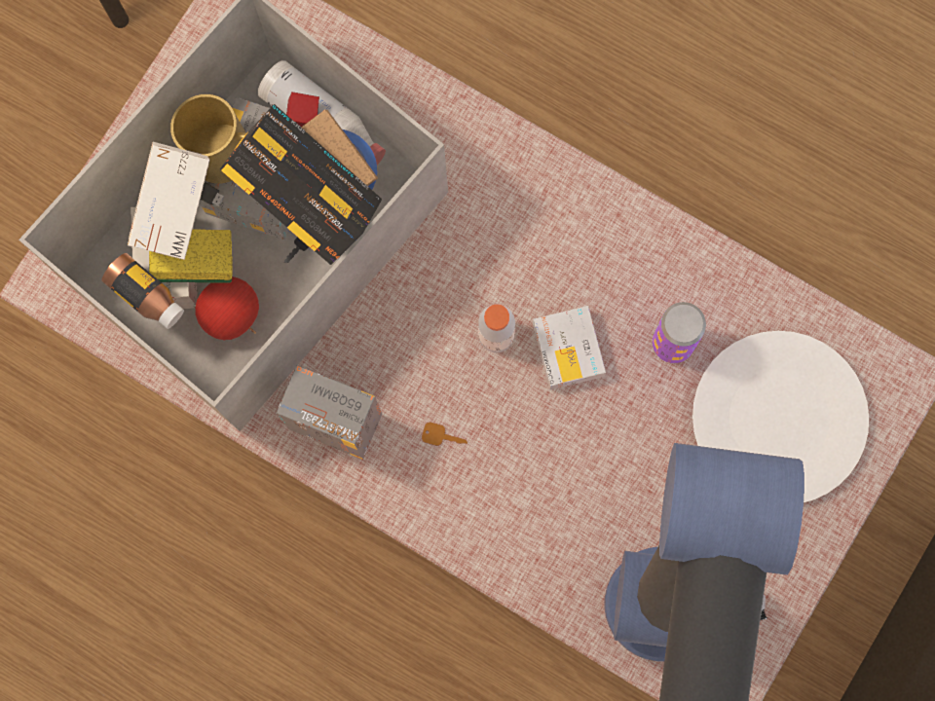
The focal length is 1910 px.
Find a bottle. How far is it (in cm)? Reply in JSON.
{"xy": [142, 291], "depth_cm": 225.6}
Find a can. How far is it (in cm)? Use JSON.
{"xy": [679, 332], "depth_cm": 224.9}
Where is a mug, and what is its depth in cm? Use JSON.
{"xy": [207, 131], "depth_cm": 235.4}
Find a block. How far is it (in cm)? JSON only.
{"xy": [302, 107], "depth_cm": 227.1}
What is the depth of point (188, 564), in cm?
298.1
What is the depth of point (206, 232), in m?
2.324
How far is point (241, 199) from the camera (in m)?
2.342
